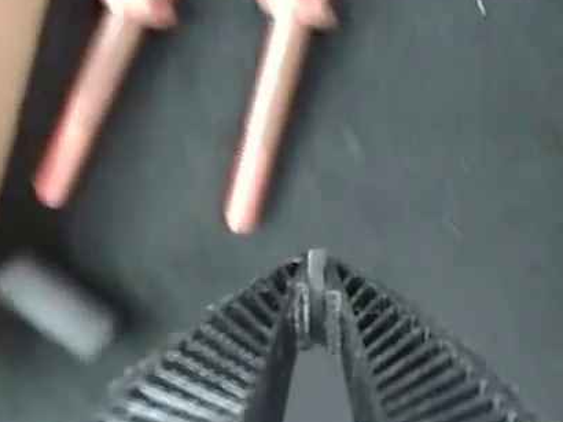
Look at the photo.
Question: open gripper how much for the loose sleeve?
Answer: 1.7 centimetres

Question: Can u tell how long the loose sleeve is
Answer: 3.8 centimetres

